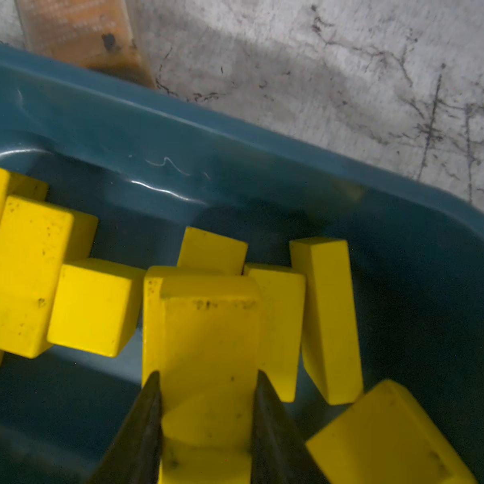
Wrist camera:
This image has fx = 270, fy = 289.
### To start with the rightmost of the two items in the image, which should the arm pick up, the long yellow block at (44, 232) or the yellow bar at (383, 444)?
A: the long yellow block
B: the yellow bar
B

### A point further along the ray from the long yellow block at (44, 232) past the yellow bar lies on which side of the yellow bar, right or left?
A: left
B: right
B

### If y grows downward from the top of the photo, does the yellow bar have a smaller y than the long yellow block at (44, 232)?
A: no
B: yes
A

